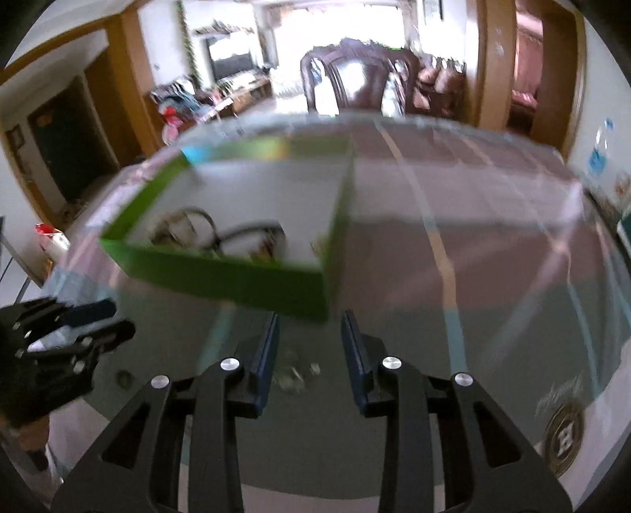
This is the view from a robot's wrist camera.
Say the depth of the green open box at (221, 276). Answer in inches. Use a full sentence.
From the viewpoint of this photo, the green open box at (221, 276) is 7.1in away.
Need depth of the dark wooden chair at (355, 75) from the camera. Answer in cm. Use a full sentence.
The depth of the dark wooden chair at (355, 75) is 70.3cm.
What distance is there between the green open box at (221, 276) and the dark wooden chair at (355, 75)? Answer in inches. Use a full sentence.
distance from the green open box at (221, 276) to the dark wooden chair at (355, 75) is roughly 35.2in
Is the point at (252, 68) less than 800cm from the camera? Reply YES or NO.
YES
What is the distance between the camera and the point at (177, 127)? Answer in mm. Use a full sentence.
The distance from the camera to the point at (177, 127) is 2333mm.
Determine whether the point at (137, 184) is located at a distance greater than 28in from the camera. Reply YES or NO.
NO
